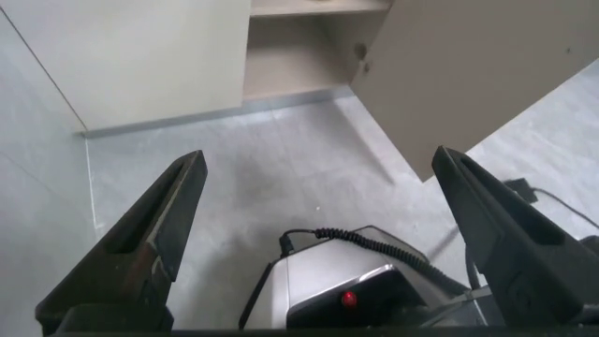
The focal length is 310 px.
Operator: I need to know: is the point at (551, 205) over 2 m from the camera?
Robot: no
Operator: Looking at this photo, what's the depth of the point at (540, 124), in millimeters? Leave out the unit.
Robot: 1100
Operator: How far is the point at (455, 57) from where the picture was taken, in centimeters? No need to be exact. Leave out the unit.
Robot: 60
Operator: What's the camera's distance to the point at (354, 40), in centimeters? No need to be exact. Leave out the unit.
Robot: 84
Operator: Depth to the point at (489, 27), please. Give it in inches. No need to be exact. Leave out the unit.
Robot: 21
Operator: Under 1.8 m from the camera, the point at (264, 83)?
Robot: yes
